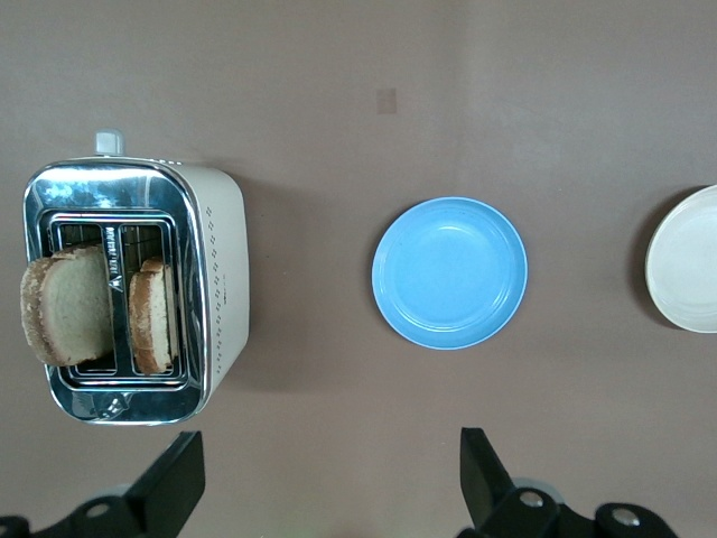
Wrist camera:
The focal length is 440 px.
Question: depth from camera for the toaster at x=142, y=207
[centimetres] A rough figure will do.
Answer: 37 centimetres

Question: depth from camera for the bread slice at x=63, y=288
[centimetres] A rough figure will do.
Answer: 36 centimetres

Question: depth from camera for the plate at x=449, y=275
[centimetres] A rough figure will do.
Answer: 57 centimetres

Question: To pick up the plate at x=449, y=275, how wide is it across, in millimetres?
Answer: 198 millimetres

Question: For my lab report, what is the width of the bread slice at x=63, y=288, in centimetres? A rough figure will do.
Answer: 7 centimetres

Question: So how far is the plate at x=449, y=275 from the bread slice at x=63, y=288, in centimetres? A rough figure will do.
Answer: 42 centimetres

